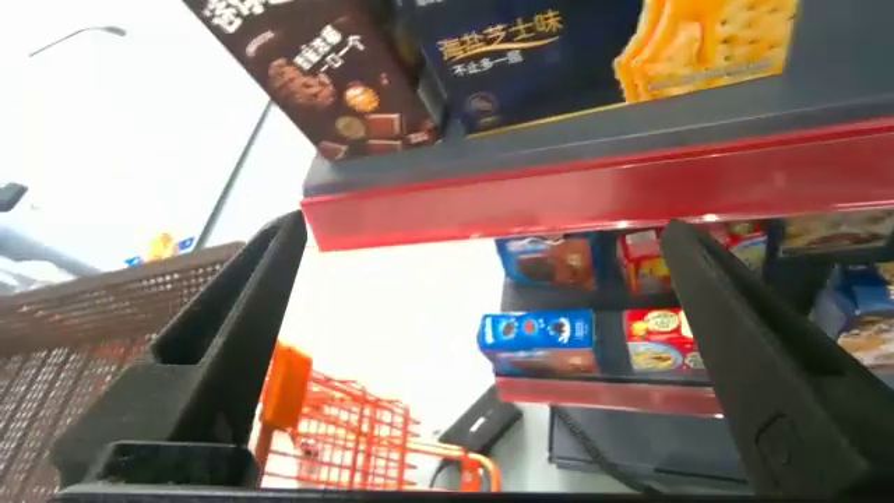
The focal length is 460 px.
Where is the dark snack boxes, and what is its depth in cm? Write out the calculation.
Position in the image: (560, 56)
Edges: (432, 67), (782, 67)
Size in pixels = 782 - 432 = 350 px
Real size ≈ 14.7 cm
Distance = focal length × real size / size in pixels = 460 × 14.7 / 350 = 19.3 cm
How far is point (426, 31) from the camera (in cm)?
19.6
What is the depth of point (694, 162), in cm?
19.6
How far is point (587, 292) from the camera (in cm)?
57.8
